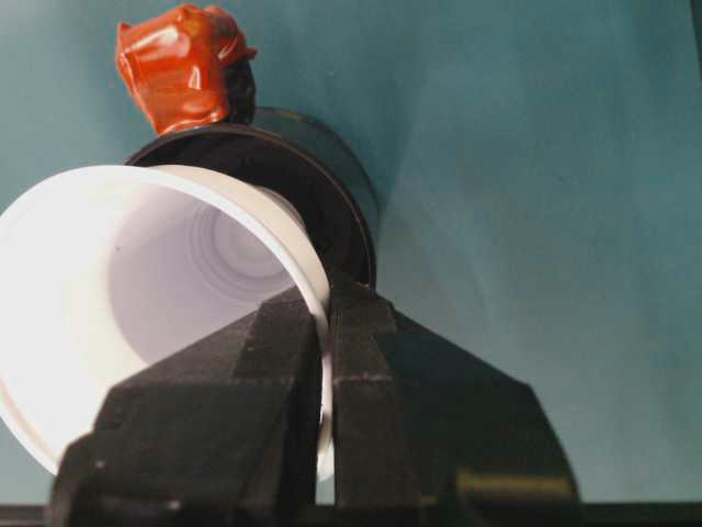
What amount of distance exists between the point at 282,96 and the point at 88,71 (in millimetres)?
64

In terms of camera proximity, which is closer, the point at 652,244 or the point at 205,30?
the point at 205,30

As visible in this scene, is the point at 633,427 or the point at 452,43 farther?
the point at 633,427

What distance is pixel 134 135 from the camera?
0.226m

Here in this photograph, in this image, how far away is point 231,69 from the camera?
174 mm

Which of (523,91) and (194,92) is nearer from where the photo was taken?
(194,92)

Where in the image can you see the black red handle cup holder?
(329, 187)

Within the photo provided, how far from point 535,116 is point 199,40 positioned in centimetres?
11.5

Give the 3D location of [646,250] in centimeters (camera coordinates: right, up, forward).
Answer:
(9.5, 1.5, 23.0)

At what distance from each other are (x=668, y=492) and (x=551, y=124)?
0.148 meters

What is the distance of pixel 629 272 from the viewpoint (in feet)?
0.762

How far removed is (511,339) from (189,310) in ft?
0.402

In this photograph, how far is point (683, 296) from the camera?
234mm

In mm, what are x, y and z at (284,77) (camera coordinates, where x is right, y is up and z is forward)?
(-25, 69, 217)

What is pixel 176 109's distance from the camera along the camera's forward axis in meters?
0.151

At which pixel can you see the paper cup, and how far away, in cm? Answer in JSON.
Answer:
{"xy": [153, 309], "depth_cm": 15.8}

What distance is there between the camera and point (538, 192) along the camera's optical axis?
0.738 ft

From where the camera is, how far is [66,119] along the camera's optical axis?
0.225 metres

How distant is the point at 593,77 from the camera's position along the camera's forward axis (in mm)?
212
